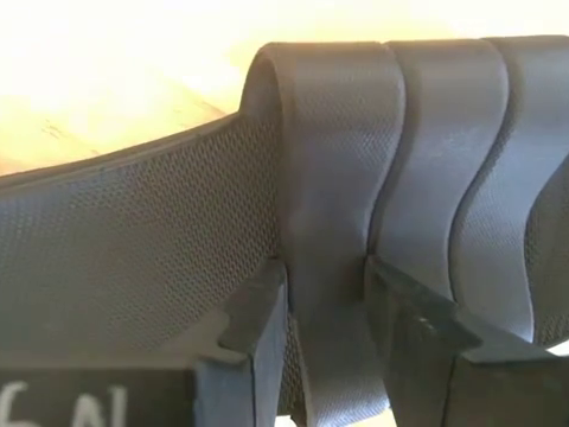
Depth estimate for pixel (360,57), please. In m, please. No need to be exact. 0.10 m
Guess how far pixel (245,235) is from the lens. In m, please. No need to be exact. 0.11 m
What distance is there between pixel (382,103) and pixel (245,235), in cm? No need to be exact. 5 cm
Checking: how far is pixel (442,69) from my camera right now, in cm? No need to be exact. 10 cm
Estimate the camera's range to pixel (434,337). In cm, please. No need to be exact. 6 cm
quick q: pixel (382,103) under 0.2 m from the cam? yes
